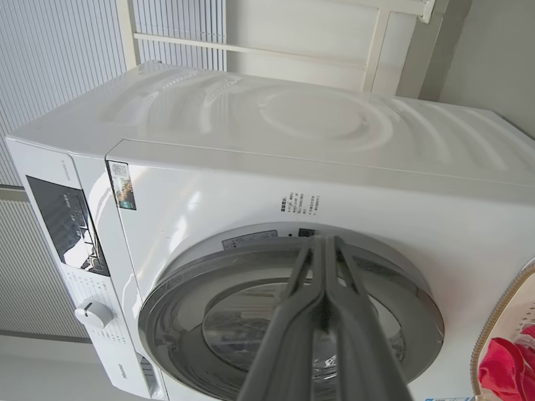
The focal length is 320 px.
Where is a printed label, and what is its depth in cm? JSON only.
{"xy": [301, 204], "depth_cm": 41.3}
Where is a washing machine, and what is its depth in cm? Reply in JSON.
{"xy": [193, 168], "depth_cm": 38.7}
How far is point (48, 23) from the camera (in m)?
1.141
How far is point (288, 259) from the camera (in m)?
0.389
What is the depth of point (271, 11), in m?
1.125
